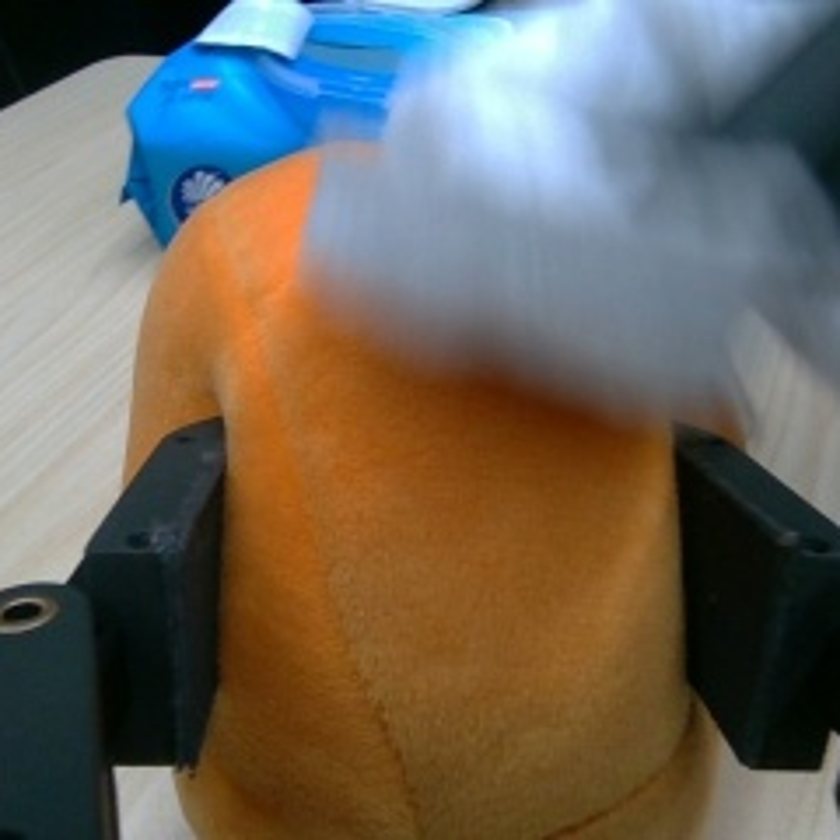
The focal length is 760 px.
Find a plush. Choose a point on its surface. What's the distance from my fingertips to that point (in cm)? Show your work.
Where the fingertips would meet: pixel (435, 471), depth ≈ 11.4 cm
Plush: pixel (456, 701), depth ≈ 7.5 cm
Forward = object depth - fingertip depth = 7.5 - 11.4 = -3.9 cm
Right of the fingertips ≈ -0.1 cm
Down from the fingertips ≈ 2.0 cm
Distance = √(forward² + right² + down²) = √((-3.9)² + (-0.1)² + 2.0²) = 4.4 cm
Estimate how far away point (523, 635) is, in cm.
7.7
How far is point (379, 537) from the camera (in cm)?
7.6
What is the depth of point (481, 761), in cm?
7.5
